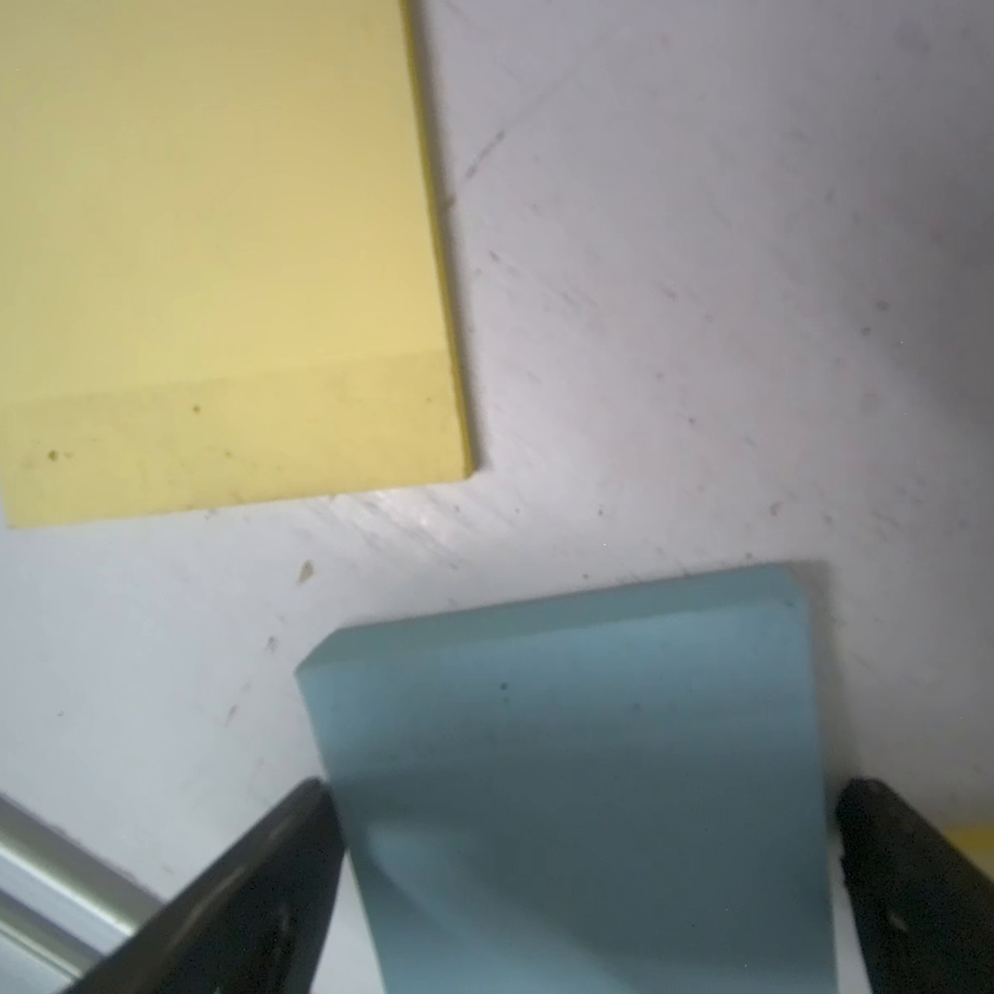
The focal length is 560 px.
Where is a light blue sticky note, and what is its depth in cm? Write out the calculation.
Position in the image: (569, 750)
Edges: (342, 823), (821, 778)
Apparent size = √((821 - 342)² + (823 - 778)²) = 481 px
Physical size ≈ 7.5 cm
Distance = focal length · physical size / apparent size = 560 · 7.5 / 481 = 8.7 cm
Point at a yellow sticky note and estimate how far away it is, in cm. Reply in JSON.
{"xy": [161, 177], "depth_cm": 8.0}
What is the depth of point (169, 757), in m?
0.101
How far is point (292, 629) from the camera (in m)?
0.095
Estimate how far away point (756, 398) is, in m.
0.083
